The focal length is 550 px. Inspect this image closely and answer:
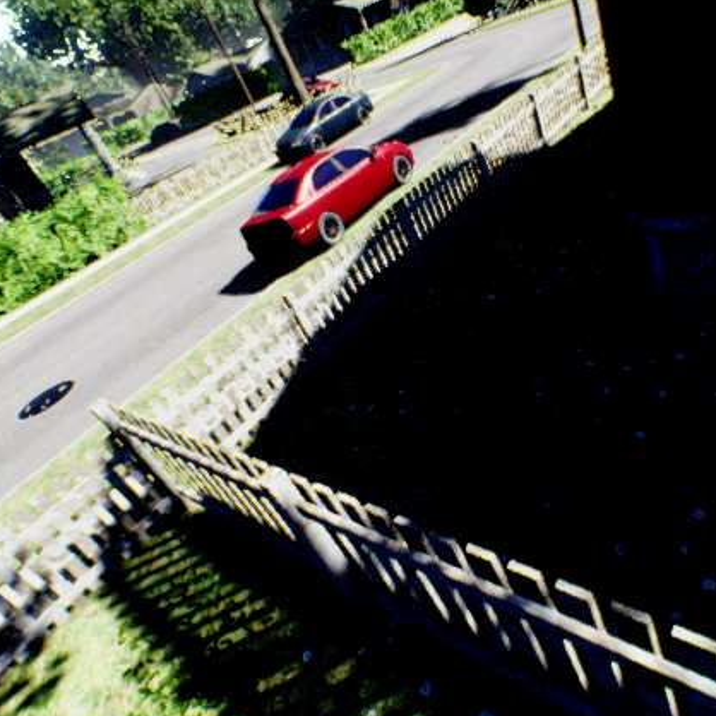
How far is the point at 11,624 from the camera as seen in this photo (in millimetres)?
6459

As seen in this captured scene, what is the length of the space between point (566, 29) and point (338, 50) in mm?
50445

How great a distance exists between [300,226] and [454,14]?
57.7m

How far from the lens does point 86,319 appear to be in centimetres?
1551

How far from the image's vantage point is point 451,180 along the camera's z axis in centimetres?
951

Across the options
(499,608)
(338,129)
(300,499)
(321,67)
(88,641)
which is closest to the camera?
(499,608)

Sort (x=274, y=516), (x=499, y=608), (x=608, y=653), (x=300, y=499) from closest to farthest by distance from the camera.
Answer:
(x=608, y=653)
(x=499, y=608)
(x=300, y=499)
(x=274, y=516)

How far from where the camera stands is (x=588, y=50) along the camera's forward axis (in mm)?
12542

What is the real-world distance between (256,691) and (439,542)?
2.59m

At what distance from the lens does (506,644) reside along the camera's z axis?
330cm

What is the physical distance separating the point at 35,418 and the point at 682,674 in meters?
11.6

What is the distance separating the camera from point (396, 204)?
28.1 feet

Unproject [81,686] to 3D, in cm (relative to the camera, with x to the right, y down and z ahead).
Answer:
(-241, 290, 547)

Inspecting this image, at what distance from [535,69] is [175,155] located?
34779 millimetres

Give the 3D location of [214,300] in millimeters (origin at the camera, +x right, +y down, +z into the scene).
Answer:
(-3069, -1317, 12535)

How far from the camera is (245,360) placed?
23.6 feet

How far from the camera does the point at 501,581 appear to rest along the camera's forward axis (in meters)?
2.72

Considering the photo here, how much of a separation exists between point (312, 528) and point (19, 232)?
1986 cm

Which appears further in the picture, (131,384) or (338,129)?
(338,129)

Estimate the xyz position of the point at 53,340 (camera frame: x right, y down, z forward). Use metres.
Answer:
(-7.64, -0.54, 15.14)

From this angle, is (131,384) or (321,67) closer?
(131,384)

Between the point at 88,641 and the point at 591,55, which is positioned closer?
the point at 88,641

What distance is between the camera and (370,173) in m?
12.5
